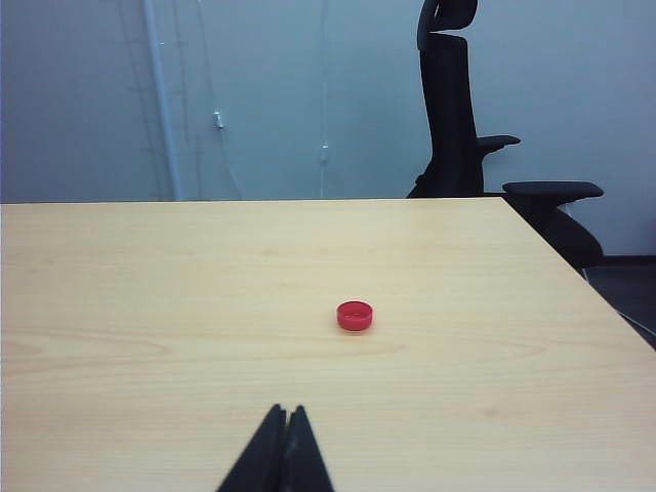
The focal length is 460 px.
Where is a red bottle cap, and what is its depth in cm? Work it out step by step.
Location: (355, 316)
Edge pixels: (336, 316), (373, 316)
Apparent span = 373 - 336 = 37 px
True span ≈ 3.3 cm
Distance = focal length · true span / apparent span = 460 · 3.3 / 37 = 41.0 cm
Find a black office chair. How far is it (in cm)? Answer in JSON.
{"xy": [461, 114], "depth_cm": 122.5}
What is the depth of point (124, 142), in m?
1.878
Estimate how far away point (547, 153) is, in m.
1.899
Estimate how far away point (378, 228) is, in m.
0.626
